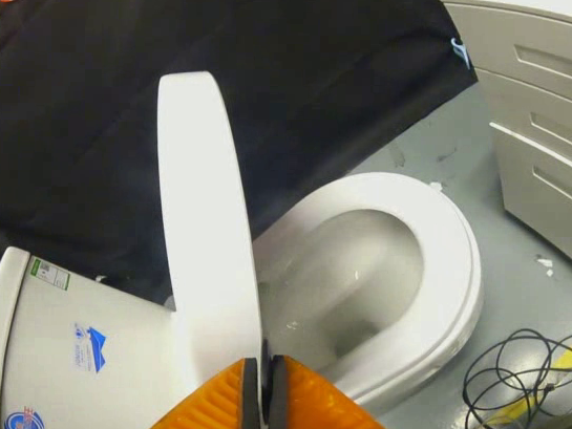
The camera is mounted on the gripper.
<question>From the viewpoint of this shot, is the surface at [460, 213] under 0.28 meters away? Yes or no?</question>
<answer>No.</answer>
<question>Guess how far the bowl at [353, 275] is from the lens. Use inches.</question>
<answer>From the lens, the bowl at [353, 275] is about 23.4 inches away.</answer>
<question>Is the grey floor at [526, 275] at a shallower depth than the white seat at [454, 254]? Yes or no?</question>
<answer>No.</answer>
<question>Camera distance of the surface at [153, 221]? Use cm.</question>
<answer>Measured from the camera, the surface at [153, 221] is 109.7 centimeters away.</answer>
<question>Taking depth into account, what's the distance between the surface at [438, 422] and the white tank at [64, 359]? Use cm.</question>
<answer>distance from the surface at [438, 422] to the white tank at [64, 359] is roughly 74.7 centimeters</answer>
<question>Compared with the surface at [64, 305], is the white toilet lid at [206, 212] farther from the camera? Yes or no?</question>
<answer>No.</answer>
